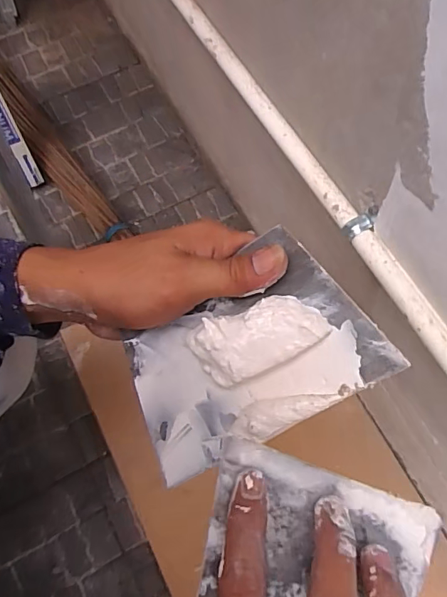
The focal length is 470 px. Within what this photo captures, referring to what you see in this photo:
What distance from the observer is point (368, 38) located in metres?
0.327

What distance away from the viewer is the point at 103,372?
660 mm

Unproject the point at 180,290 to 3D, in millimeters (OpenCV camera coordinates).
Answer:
(-23, -4, 246)

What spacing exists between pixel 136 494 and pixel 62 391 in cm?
17.4

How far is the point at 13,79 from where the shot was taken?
0.850m

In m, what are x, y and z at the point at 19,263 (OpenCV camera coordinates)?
(-0.117, -0.020, 0.271)

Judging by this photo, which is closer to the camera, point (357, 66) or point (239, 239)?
point (239, 239)

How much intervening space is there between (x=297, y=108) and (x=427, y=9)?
0.181 metres

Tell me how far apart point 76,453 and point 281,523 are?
482 millimetres

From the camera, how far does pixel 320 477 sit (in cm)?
22.6

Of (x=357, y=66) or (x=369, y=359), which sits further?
(x=357, y=66)

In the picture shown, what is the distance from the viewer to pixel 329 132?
1.372 ft

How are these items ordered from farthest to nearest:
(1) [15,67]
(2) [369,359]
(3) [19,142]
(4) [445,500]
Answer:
(1) [15,67] > (3) [19,142] > (4) [445,500] > (2) [369,359]

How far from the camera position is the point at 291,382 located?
261 mm

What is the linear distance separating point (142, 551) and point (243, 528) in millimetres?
457

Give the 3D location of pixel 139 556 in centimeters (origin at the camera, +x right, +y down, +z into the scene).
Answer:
(-10.5, 32.3, 58.4)

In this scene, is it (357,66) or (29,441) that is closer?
(357,66)

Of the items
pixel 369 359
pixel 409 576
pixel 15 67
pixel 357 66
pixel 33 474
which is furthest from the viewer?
pixel 15 67

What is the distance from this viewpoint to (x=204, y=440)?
272 millimetres

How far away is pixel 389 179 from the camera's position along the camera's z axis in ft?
1.237

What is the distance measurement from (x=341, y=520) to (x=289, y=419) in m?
0.060

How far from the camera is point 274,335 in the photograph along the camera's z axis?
9.92 inches

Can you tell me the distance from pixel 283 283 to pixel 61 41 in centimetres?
85.7
